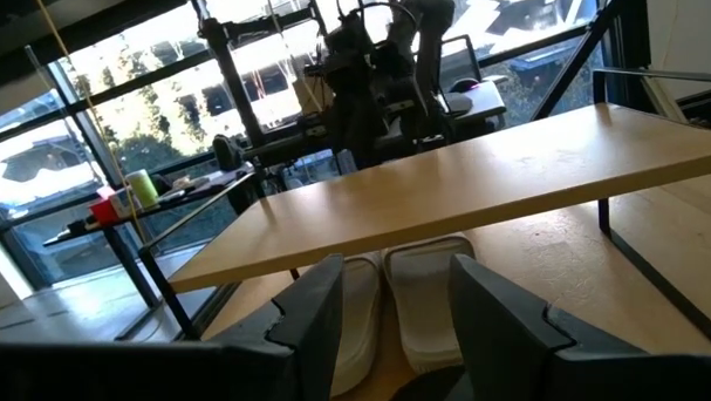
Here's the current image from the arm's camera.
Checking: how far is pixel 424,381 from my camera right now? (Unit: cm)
The camera is 29.3 cm from pixel 424,381.
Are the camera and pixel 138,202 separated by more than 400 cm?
No.
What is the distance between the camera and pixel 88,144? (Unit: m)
Approximately 3.212 m.
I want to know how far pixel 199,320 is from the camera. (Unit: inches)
About 20.2 in.
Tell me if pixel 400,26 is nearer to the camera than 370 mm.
No.
